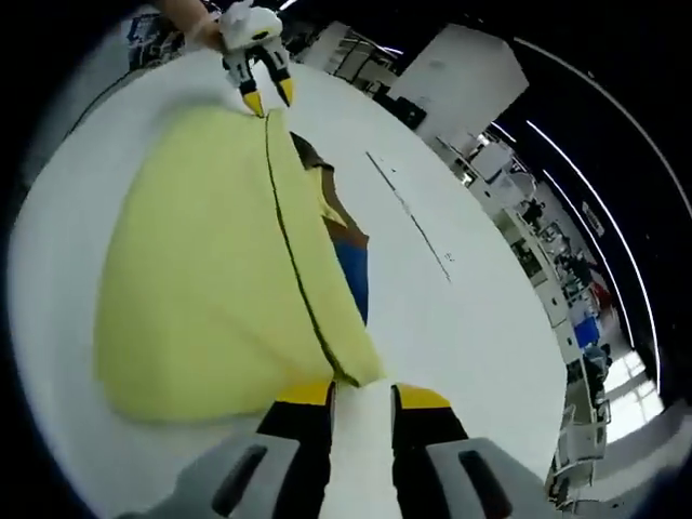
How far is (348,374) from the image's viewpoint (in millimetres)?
131

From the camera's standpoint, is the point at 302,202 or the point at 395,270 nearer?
the point at 302,202

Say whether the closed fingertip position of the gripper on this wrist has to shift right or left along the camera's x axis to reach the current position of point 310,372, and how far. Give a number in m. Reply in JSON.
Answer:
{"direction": "left", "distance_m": 0.039}

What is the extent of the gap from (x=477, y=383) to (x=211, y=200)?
303 millimetres

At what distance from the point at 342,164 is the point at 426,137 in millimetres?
2617

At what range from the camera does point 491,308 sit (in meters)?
0.313

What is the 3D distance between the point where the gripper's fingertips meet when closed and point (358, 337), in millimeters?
26

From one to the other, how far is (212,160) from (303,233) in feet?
0.408

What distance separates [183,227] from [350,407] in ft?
0.532

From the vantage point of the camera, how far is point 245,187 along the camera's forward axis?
0.170m

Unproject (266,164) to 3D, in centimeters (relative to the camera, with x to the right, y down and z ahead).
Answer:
(-9.4, -11.4, 19.9)

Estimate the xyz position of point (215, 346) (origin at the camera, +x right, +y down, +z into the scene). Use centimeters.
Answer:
(-7.5, 3.7, 9.8)

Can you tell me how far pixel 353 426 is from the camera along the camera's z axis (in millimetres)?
117

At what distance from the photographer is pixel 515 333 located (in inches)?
12.97

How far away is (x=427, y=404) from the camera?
3.36 inches

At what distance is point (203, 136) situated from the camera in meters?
0.174

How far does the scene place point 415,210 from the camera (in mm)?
339

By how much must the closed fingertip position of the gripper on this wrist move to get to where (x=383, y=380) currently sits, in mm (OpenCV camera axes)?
(6, 17, 20)

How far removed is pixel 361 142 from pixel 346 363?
42.8 cm

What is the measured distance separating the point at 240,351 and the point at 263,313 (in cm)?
2.8

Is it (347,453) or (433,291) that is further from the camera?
(433,291)

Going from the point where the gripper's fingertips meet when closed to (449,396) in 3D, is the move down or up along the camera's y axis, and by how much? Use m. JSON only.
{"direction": "down", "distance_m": 0.051}

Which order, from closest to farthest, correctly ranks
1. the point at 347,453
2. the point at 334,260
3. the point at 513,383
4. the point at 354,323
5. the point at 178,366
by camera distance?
1. the point at 178,366
2. the point at 347,453
3. the point at 354,323
4. the point at 334,260
5. the point at 513,383

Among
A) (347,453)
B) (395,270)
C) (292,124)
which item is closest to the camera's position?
(347,453)

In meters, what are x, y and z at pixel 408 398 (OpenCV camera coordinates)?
(0.022, 0.056, 0.092)

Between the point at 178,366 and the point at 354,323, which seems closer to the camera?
the point at 178,366

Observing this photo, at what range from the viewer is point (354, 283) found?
6.84 inches
